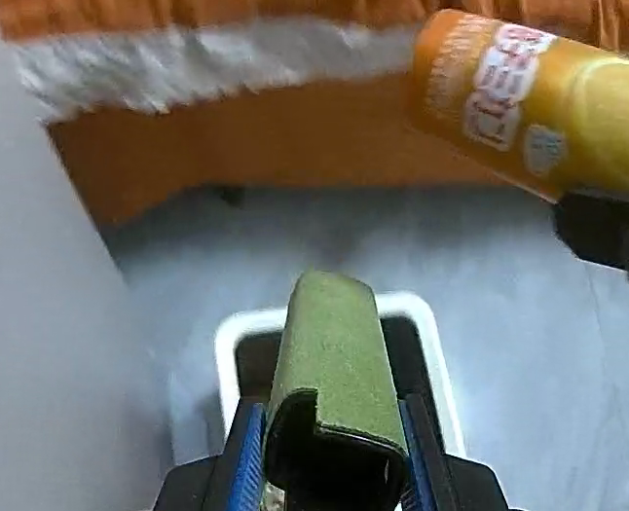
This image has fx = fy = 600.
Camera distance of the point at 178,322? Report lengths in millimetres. Approx. 863 mm.
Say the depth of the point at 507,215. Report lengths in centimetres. Approx. 97.4 cm.
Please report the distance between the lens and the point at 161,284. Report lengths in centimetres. Approx. 88.6 cm.
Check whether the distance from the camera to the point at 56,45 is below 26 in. Yes.
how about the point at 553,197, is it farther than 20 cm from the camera No.
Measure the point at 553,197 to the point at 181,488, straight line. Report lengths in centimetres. Approx. 10.2 cm.
